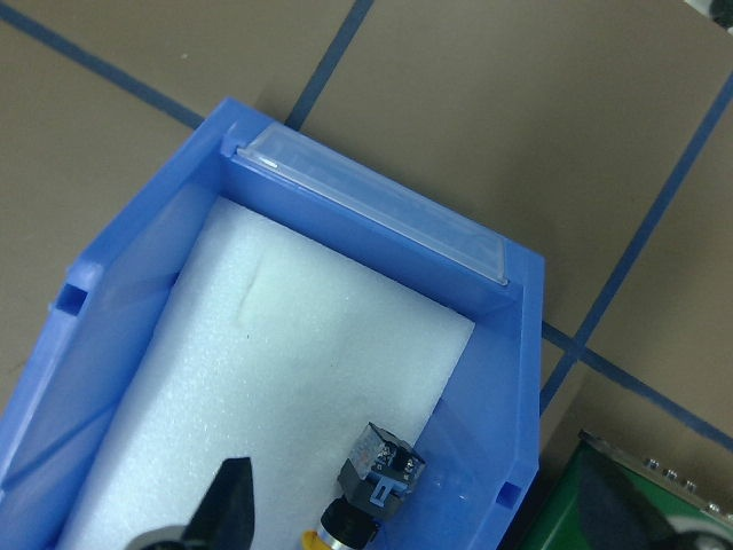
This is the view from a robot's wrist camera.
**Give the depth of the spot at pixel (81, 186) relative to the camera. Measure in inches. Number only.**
12.5

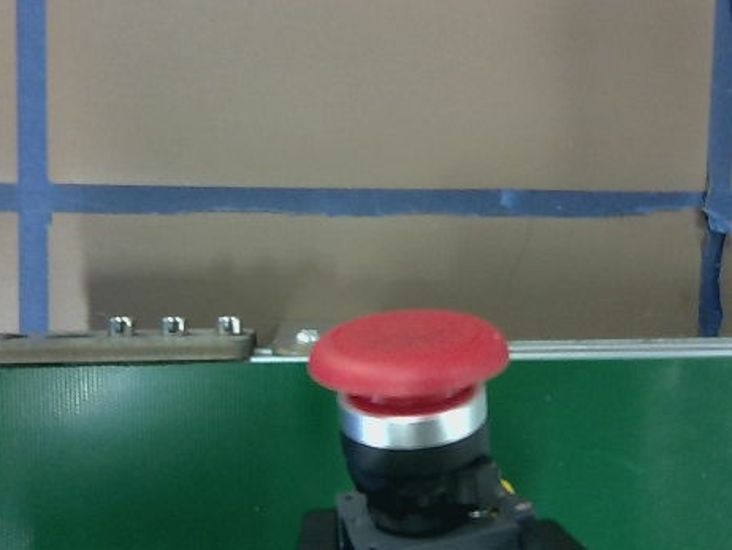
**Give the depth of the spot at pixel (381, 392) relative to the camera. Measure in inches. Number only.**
5.4

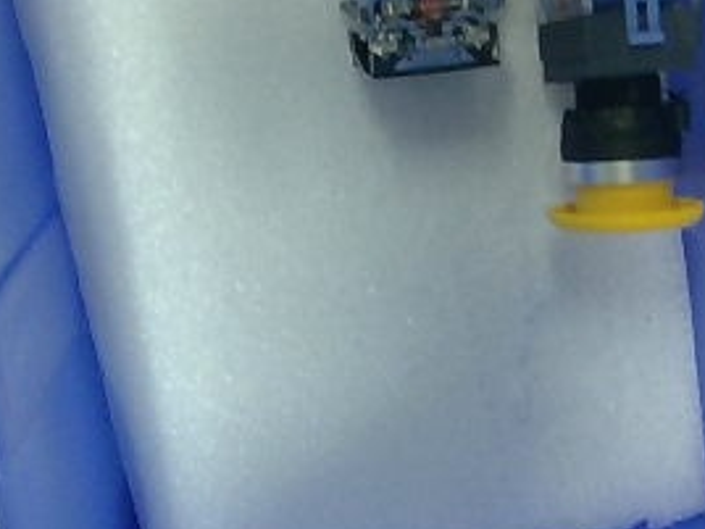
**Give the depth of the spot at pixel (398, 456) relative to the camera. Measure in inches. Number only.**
13.7

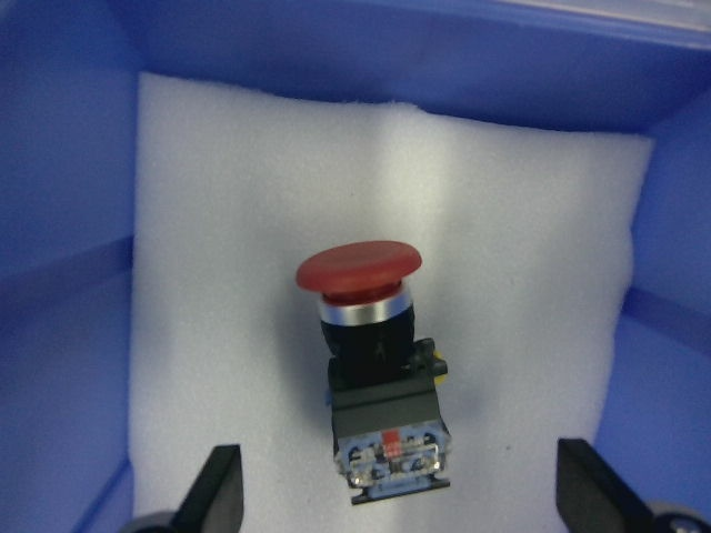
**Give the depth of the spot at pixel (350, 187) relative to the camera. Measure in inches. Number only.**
6.9

